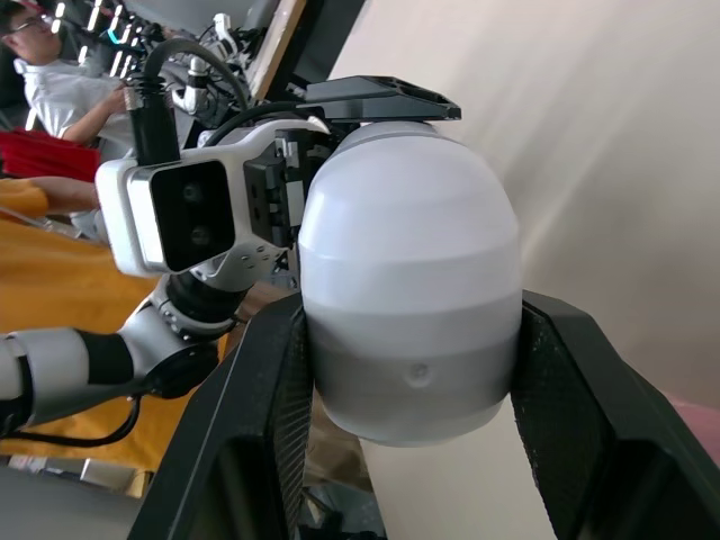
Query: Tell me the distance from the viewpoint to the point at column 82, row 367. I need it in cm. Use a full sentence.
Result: The depth of the point at column 82, row 367 is 31.5 centimetres.
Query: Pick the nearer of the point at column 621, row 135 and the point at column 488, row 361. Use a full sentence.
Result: Out of the point at column 621, row 135 and the point at column 488, row 361, closest to the camera is the point at column 488, row 361.
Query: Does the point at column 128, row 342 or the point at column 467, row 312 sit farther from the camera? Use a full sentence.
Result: Between the point at column 128, row 342 and the point at column 467, row 312, the more distant from the lens is the point at column 128, row 342.
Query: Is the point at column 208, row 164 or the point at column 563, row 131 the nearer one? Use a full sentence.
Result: Depth-wise, of the point at column 208, row 164 and the point at column 563, row 131, the nearer is the point at column 208, row 164.
